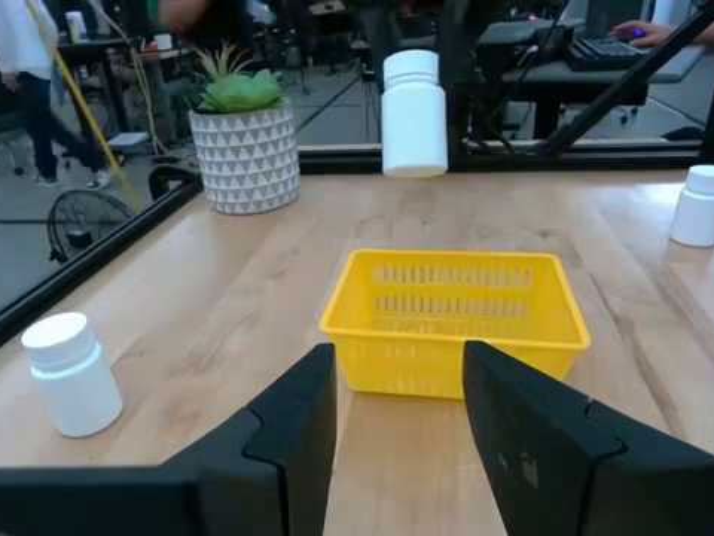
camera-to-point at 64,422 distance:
0.293 meters
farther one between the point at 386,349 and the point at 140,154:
the point at 140,154
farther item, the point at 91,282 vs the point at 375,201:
the point at 375,201
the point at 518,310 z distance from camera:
0.353 meters
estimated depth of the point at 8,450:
0.293 meters
